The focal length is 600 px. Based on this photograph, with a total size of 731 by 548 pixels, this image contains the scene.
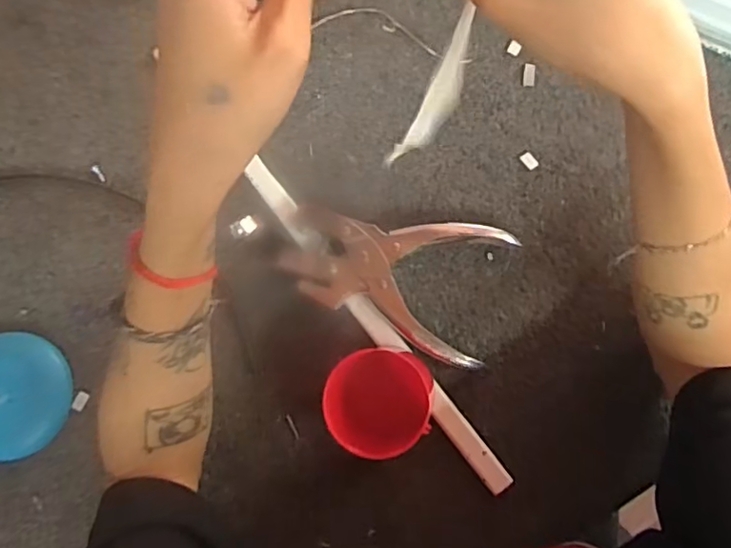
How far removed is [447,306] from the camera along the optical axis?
0.421 m

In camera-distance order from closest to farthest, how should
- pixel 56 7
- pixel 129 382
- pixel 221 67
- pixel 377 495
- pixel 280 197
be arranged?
pixel 221 67
pixel 129 382
pixel 377 495
pixel 280 197
pixel 56 7

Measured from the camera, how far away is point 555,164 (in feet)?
1.421

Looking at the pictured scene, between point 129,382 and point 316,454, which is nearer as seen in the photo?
point 129,382

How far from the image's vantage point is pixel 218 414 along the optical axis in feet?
1.372

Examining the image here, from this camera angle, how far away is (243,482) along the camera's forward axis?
40.9 cm

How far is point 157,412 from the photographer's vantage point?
325 millimetres

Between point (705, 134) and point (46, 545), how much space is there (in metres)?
0.458

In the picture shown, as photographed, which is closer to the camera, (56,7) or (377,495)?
(377,495)

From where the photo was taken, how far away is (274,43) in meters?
0.212

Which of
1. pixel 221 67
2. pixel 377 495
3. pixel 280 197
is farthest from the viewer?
pixel 280 197

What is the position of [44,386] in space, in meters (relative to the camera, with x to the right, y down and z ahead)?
(-0.220, 0.077, 0.424)

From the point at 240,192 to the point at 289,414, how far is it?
16.4cm

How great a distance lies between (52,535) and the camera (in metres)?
0.414

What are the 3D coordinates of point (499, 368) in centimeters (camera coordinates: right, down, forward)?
(9.3, 6.5, 41.0)

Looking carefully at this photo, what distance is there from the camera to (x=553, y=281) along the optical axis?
0.419 metres

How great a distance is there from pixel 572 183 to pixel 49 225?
39.1cm

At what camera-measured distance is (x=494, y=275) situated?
16.63 inches

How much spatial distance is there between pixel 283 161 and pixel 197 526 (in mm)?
253

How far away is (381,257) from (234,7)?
0.728 ft

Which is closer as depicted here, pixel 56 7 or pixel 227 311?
pixel 227 311

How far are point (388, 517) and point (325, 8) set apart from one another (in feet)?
1.227

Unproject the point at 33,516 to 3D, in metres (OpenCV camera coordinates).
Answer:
(-0.223, 0.163, 0.416)
